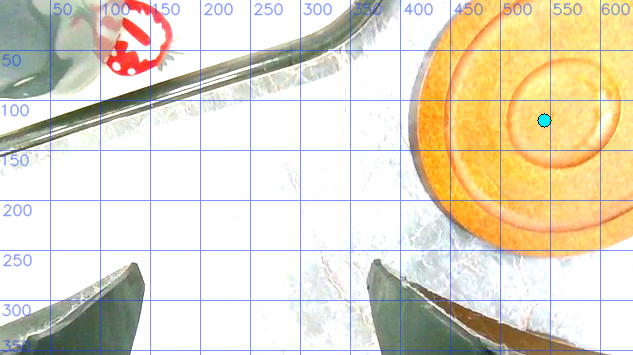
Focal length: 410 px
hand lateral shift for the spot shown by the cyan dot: Right 11.1 centimeters.
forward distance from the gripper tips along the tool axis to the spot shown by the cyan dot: 4.9 centimeters.
